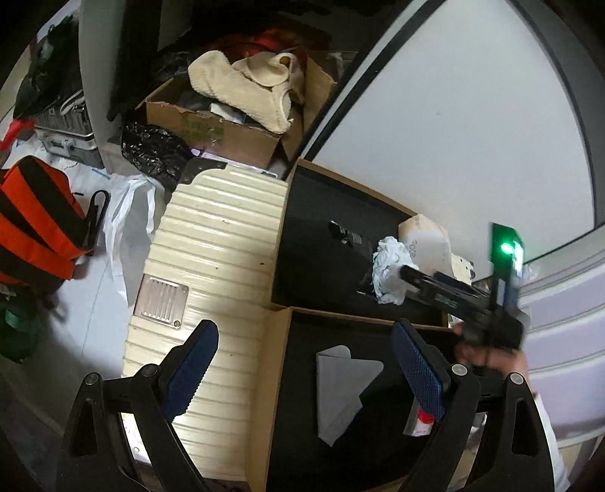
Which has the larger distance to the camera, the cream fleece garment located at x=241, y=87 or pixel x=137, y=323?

I think the cream fleece garment located at x=241, y=87.

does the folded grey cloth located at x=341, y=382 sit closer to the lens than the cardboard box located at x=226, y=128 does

Yes

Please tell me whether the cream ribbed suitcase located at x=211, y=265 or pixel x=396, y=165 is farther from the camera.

Pixel x=396, y=165 is the farther one.

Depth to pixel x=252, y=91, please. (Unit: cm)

The camera is 34.4 centimeters from pixel x=252, y=91.

